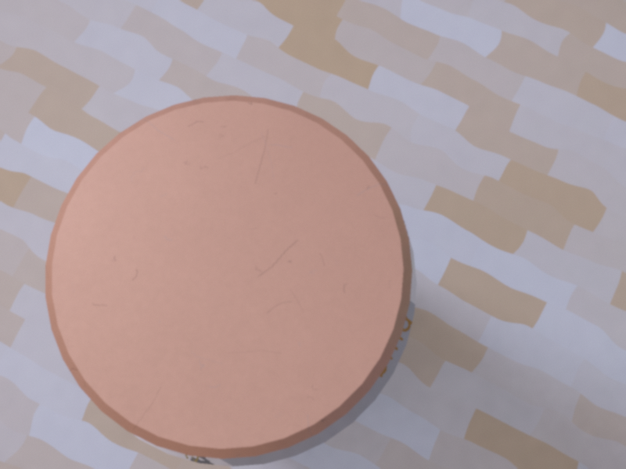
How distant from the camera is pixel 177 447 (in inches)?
5.66

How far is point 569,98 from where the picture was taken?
0.300 meters

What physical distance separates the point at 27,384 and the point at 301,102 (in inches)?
5.87

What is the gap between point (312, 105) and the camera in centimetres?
30.0

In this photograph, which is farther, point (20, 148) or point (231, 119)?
point (20, 148)

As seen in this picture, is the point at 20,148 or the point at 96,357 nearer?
the point at 96,357

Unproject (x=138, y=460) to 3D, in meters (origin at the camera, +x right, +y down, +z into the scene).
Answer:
(-0.063, 0.082, 0.274)

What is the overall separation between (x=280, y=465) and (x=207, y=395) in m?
0.139

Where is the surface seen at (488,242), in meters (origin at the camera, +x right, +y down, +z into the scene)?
(0.067, 0.003, 0.289)

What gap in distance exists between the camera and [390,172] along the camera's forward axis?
0.295 metres

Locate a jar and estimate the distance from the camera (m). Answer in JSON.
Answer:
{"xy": [231, 281], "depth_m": 0.149}

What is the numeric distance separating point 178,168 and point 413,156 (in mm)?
158

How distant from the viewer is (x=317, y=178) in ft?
0.502

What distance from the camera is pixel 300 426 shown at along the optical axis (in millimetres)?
143

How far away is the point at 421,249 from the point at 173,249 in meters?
0.155

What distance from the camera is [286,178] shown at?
6.03 inches

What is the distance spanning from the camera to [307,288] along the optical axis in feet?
0.488

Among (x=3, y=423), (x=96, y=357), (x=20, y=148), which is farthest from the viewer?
(x=20, y=148)
